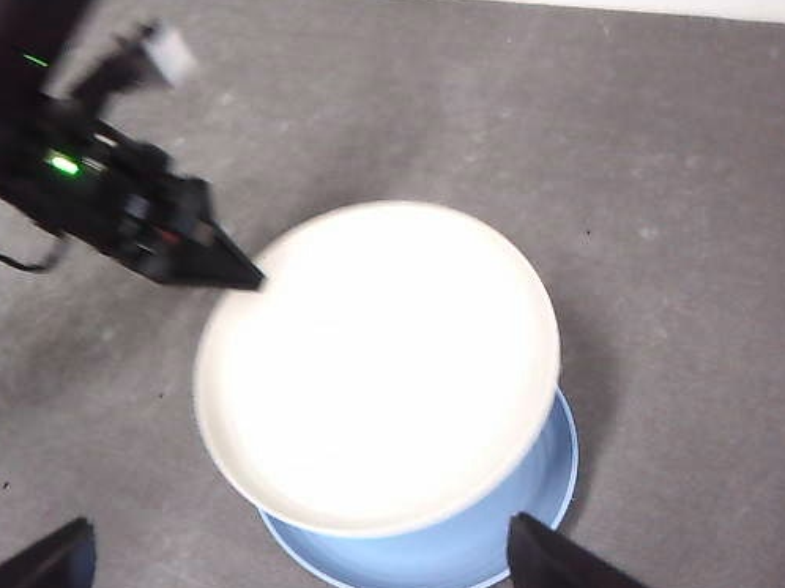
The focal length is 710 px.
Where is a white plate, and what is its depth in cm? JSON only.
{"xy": [380, 364], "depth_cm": 40.1}
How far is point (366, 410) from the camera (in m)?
0.395
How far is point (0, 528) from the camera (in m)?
0.476
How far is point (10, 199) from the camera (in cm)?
35.5
